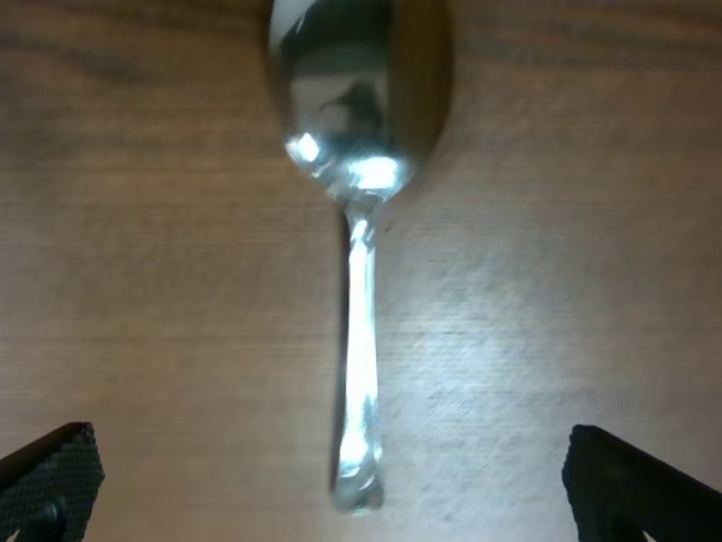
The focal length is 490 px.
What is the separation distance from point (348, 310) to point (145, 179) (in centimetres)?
6.8

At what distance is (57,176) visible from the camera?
12.2cm

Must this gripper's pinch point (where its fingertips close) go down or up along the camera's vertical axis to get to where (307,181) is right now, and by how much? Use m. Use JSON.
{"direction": "up", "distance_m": 0.058}

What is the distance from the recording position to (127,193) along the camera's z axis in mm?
126

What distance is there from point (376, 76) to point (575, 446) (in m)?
0.091

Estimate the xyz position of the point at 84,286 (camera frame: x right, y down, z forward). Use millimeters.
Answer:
(-81, 5, 137)

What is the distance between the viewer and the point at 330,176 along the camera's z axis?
0.413ft

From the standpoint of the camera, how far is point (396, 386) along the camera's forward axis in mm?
162

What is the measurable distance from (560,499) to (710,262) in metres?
0.103

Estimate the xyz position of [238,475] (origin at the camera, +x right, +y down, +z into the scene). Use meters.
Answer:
(-0.045, 0.074, 0.175)

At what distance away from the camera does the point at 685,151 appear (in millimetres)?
135

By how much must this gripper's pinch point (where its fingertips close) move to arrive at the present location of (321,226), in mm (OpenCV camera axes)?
(-4, -47, 40)

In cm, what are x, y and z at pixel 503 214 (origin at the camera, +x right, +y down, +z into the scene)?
(3.9, -1.6, 13.8)

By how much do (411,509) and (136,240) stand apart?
14.2cm

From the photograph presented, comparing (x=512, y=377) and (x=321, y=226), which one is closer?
(x=321, y=226)

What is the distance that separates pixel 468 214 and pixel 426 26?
0.049 m

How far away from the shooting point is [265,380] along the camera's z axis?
0.515ft

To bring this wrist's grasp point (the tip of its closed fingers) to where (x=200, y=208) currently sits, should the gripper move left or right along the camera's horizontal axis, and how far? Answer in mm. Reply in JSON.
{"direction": "left", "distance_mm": 37}

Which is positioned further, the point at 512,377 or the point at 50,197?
the point at 512,377

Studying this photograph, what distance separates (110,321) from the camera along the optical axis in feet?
0.468

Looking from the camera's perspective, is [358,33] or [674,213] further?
[674,213]

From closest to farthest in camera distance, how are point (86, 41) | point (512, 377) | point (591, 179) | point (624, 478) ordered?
point (624, 478)
point (86, 41)
point (591, 179)
point (512, 377)

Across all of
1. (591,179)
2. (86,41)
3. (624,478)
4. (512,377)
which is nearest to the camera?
(624,478)

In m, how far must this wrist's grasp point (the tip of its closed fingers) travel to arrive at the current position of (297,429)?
0.077

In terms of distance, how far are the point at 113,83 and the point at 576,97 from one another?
115mm

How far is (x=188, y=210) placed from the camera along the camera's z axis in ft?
0.426

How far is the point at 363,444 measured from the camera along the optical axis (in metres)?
0.171
